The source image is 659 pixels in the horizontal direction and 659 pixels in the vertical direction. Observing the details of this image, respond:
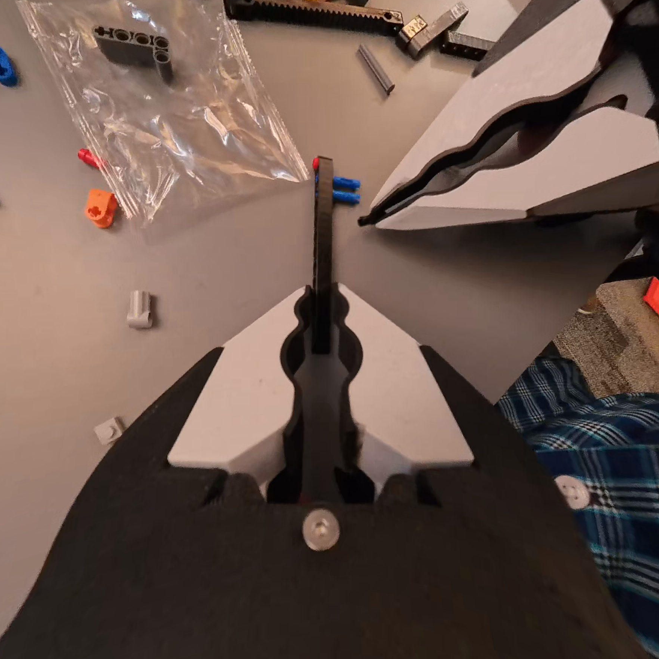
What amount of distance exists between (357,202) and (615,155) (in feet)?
0.341

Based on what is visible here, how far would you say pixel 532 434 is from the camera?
0.195 metres

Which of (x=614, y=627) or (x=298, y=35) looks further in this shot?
(x=298, y=35)

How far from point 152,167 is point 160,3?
0.087 m

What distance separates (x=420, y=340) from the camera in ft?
0.557

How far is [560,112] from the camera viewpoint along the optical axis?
123 mm

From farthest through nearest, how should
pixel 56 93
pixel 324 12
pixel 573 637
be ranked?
pixel 324 12
pixel 56 93
pixel 573 637

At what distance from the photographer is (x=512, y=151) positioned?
0.651 ft

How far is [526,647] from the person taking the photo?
0.040 metres

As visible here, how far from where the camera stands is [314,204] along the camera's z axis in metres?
0.158

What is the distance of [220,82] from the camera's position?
0.490 feet

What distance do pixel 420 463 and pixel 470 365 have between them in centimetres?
12.9

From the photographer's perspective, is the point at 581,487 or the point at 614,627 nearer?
the point at 614,627

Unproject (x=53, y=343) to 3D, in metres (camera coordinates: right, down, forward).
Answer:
(-0.115, 0.005, 0.123)

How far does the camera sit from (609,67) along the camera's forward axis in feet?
0.388

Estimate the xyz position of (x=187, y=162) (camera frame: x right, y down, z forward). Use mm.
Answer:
(-70, -82, 142)

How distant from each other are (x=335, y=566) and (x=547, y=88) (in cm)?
16.2

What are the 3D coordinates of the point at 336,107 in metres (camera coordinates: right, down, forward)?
(0.003, -0.126, 0.167)

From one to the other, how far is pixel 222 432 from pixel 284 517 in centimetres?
2.6

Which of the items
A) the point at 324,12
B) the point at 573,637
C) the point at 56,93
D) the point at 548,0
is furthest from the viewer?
the point at 324,12

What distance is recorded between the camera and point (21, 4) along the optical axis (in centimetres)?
12.7

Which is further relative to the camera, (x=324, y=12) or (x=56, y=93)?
(x=324, y=12)

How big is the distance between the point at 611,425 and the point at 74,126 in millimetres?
271
